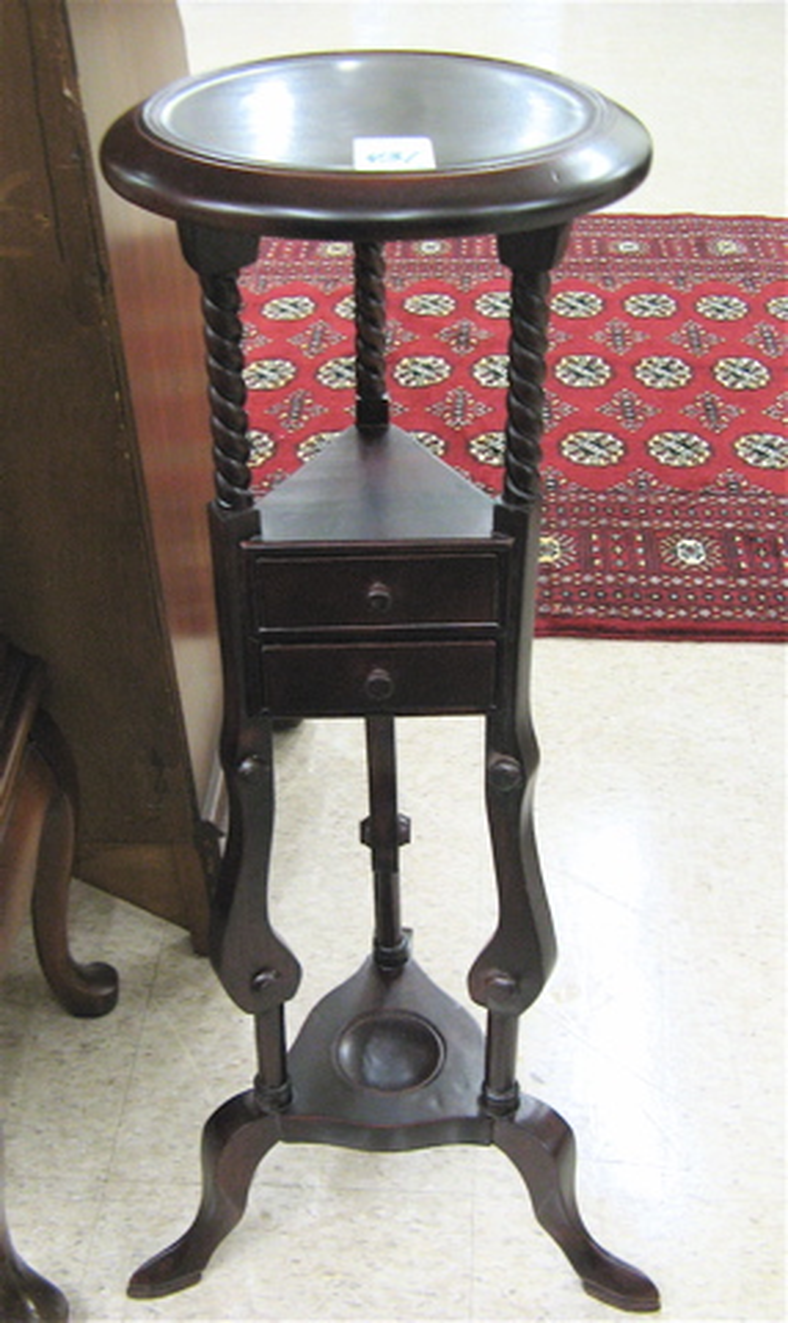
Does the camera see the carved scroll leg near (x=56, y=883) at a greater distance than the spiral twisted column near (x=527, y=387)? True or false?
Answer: true
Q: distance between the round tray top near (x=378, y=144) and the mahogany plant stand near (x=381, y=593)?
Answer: 1 foot
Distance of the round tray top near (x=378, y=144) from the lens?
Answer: 4 feet
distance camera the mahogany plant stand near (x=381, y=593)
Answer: 4 feet
